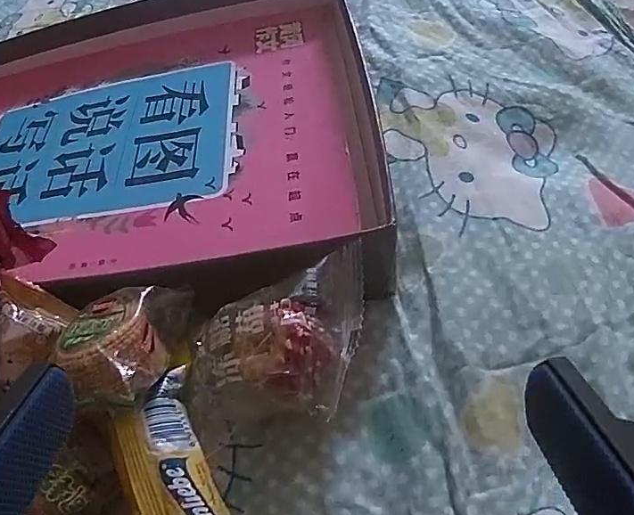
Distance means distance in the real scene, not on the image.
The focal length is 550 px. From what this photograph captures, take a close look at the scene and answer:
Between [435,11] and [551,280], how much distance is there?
0.211 meters

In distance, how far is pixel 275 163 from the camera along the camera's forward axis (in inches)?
9.79

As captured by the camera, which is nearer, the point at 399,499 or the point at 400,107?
the point at 399,499

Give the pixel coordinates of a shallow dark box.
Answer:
(369, 153)

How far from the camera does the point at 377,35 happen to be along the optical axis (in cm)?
31.0

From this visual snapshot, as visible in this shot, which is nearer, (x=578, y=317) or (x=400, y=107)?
(x=578, y=317)

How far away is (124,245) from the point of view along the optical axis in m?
0.232

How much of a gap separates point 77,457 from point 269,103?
196 millimetres

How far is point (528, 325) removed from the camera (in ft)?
0.605

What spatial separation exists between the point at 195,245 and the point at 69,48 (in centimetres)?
21.8

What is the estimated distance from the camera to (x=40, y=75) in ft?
1.108

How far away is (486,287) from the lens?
0.197 m

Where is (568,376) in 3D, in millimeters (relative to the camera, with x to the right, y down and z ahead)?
(51, 25, 101)

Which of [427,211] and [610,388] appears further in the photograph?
[427,211]

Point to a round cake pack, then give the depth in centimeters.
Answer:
(123, 348), 15.6 centimeters

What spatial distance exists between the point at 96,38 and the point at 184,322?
0.254 m

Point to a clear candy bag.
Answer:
(283, 348)

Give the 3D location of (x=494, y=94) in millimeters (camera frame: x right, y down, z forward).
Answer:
(95, -86, 272)

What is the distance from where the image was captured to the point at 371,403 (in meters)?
0.178

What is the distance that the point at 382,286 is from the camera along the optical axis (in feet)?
0.664
